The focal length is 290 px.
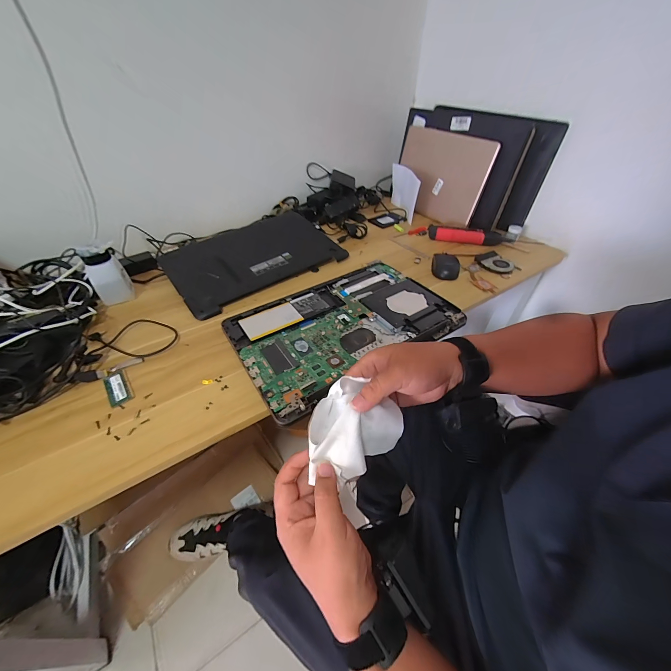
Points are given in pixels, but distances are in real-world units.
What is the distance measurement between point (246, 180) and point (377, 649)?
2.870ft

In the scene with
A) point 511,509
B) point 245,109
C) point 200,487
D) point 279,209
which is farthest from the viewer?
point 200,487

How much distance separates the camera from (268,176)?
29.94 inches

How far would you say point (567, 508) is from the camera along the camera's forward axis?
27.2cm

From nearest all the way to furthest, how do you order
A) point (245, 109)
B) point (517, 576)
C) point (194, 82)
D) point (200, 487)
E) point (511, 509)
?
point (517, 576), point (511, 509), point (194, 82), point (245, 109), point (200, 487)

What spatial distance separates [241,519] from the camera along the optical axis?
0.761 metres

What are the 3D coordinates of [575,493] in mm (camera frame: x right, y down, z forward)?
(225, 149, 272)

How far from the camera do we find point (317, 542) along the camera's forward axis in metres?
0.251

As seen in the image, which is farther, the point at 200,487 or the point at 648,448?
the point at 200,487

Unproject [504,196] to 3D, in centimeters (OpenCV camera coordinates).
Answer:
(42.0, -34.6, 72.1)

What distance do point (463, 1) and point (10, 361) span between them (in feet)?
2.654

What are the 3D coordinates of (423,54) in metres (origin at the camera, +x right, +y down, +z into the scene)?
(0.159, -0.505, 0.522)

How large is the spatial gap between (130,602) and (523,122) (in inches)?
59.60

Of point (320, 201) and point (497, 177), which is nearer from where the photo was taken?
point (497, 177)

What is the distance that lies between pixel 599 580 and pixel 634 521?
2.06 inches

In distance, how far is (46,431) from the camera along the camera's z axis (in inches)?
14.94

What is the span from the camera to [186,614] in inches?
29.12

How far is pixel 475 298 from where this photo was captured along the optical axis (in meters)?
0.580

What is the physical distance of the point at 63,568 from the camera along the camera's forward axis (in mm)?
792

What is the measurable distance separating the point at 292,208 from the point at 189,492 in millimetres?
908

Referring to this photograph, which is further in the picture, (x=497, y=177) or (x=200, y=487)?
(x=200, y=487)

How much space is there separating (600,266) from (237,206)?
3.406 feet

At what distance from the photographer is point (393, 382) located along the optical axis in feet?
0.936
